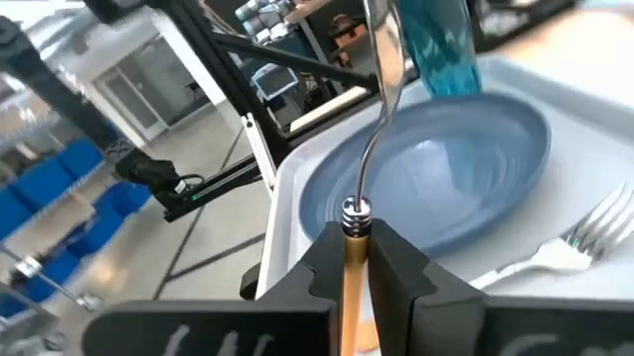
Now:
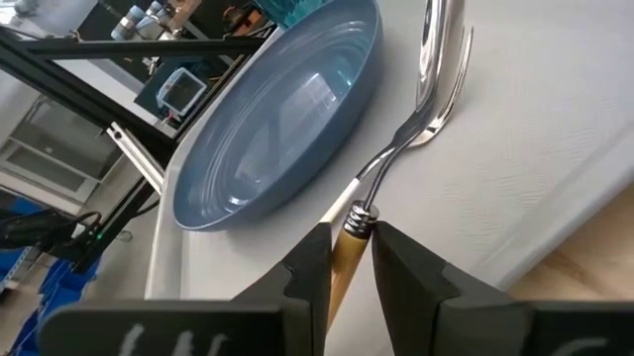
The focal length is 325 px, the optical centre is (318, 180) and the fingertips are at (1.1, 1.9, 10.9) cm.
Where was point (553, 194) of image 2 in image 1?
out of view
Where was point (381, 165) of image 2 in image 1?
[523, 273]
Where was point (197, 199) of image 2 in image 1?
[320, 217]
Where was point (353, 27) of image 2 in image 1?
[515, 127]
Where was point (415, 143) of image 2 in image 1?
[555, 266]
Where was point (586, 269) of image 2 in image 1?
out of view
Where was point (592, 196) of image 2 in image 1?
out of view
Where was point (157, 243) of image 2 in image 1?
[272, 236]
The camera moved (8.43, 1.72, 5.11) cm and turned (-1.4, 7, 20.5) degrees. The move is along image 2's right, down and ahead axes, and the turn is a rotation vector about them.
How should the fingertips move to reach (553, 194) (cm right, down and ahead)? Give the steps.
In image 1: out of view, so can't triangulate
Estimated depth ≈ 11.5 cm
Right of the camera = (x - centre x) * depth / focal length = (553 - 318) * 11.5 / 325 = 8.3 cm
Down from the camera = (y - centre y) * depth / focal length = (194 - 180) * 11.5 / 325 = 0.5 cm
From the fingertips = (right, down, depth) - fingertips = (8.3, 0.5, 11.5) - (1.1, 1.9, 10.9) = (7.2, -1.4, 0.6) cm
Would the fingertips close on that exact spot? no
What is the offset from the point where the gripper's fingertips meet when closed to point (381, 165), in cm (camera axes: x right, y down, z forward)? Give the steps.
In image 1: (523, 273)
Lens distortion: small
With the camera's turn undone = (523, 273) rotated by (1.4, -7, -20.5) degrees = (488, 193)
Shift in x = 488 - 381 = 107 px
Pixels from centre = 488 - 318 = 170 px
Depth = (focal length * move right - pixels from centre * move ahead) / shift = (325 * 8.43 - 170 * 5.11) / 107 = (2739.75 - 868.7) / 107 = 1871.05 / 107 = 17.5 cm
Right of the camera = (x - centre x) * depth / focal length = (381 - 318) * 17.5 / 325 = 3.4 cm
Down from the camera = (y - centre y) * depth / focal length = (165 - 180) * 17.5 / 325 = -0.8 cm
From the fingertips = (right, down, depth) - fingertips = (3.4, -0.8, 17.5) - (1.1, 1.9, 10.9) = (2.3, -2.7, 6.6) cm
Would the fingertips close on that exact spot? no
